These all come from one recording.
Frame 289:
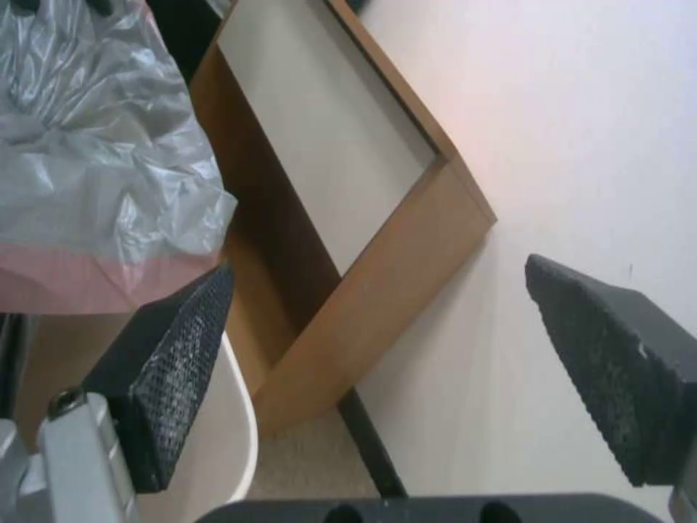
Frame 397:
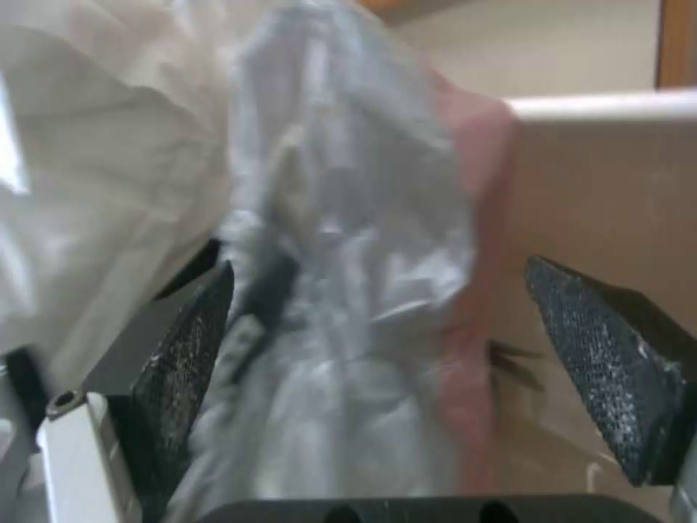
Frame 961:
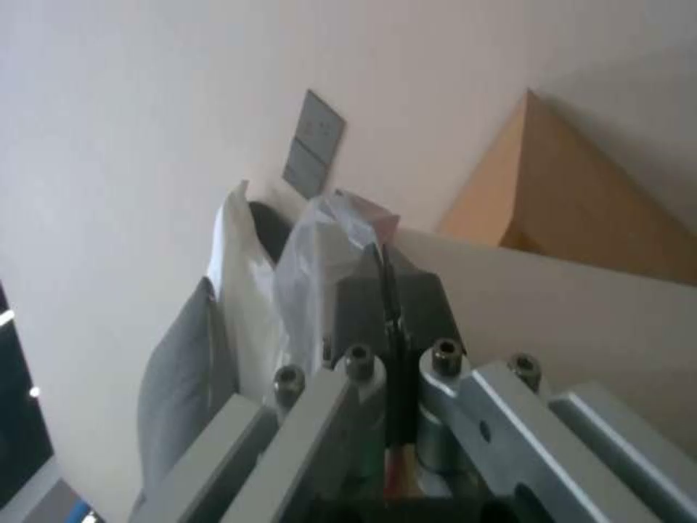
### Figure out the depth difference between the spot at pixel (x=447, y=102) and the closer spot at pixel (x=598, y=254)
250 millimeters

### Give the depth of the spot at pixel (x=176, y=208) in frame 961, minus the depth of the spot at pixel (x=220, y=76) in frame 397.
501 millimeters

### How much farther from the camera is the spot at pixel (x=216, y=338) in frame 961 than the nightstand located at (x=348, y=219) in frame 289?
130 millimeters

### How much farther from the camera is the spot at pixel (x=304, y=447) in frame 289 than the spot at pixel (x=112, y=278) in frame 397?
331 millimeters

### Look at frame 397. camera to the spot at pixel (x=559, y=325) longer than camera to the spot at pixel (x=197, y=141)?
no

